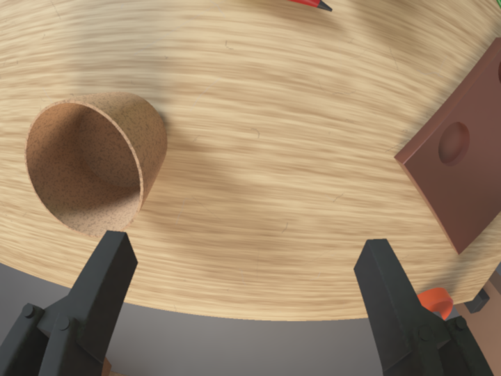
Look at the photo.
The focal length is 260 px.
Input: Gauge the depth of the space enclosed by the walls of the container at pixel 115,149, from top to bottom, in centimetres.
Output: 4.9
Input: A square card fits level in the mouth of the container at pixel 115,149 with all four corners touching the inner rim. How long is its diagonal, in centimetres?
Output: 6.9
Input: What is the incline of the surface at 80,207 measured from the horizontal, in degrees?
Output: 86
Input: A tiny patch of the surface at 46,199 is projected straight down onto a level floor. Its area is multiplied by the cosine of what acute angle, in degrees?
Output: 89
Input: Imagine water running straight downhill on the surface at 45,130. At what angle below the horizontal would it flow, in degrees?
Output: 87
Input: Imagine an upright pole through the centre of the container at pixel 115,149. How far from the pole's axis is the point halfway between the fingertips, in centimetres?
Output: 8.3
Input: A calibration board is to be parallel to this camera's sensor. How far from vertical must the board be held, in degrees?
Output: 63
